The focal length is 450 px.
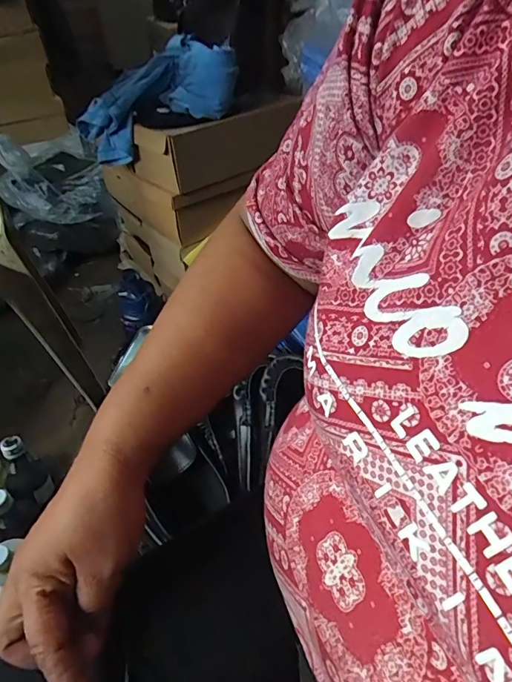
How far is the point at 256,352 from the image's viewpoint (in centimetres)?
34.0

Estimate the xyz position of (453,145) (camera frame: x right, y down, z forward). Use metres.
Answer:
(0.067, -0.066, 0.154)

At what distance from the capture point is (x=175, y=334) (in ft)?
1.000

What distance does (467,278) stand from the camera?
0.471 ft

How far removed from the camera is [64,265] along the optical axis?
1448 mm

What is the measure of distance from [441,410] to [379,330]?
0.036 meters

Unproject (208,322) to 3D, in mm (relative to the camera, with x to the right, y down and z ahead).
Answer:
(-32, -13, 306)

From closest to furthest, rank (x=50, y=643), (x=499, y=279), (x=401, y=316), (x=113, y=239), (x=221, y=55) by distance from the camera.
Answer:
(x=499, y=279)
(x=401, y=316)
(x=50, y=643)
(x=221, y=55)
(x=113, y=239)

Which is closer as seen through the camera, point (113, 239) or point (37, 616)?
point (37, 616)

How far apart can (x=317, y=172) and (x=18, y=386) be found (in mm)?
1080

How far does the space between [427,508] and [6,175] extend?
59.32 inches

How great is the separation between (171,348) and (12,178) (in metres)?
1.270

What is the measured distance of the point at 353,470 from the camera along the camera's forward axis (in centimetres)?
16.9

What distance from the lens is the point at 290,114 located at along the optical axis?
37.99 inches

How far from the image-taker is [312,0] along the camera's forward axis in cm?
83.1

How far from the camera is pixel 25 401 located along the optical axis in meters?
1.057

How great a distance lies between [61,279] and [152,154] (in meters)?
0.741

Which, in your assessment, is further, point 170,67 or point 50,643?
point 170,67

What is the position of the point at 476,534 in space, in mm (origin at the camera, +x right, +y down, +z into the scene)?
(64, 56, 132)

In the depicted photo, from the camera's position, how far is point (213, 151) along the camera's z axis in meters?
0.845

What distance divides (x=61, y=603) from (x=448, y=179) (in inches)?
11.03

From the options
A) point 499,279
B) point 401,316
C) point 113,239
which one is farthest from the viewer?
point 113,239
